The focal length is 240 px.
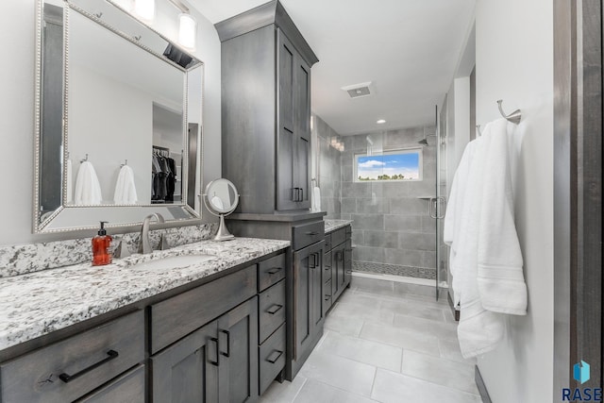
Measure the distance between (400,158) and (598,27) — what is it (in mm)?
3697

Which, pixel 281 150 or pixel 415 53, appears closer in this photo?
pixel 281 150

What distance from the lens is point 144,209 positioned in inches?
51.8

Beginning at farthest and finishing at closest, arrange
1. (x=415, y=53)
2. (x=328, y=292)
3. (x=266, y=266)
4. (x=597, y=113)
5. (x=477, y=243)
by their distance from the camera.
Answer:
(x=328, y=292), (x=415, y=53), (x=266, y=266), (x=477, y=243), (x=597, y=113)

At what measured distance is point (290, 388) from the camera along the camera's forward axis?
1.53 meters

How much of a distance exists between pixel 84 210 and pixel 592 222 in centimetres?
175

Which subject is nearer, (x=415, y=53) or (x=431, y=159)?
(x=415, y=53)

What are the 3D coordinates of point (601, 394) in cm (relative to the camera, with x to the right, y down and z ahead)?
(72, 47, 58)

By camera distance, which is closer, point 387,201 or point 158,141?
point 158,141

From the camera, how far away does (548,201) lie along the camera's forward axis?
0.77 m

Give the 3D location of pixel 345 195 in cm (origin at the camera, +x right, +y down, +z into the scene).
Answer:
(81, -10, 446)

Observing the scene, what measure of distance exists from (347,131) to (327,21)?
8.66ft

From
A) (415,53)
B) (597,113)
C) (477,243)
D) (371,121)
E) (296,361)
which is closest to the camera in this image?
(597,113)

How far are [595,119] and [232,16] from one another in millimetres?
1960

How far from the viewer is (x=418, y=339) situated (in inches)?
82.8

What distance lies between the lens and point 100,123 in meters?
1.13

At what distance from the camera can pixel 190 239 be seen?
1536 millimetres

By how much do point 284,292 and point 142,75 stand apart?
59.3 inches

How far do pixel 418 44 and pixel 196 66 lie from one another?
5.61ft

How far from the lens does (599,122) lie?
59 centimetres

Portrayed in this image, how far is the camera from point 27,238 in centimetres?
92

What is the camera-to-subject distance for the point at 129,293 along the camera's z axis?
688 millimetres

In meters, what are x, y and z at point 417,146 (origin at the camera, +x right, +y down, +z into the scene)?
(1.93, -0.91, 4.02)
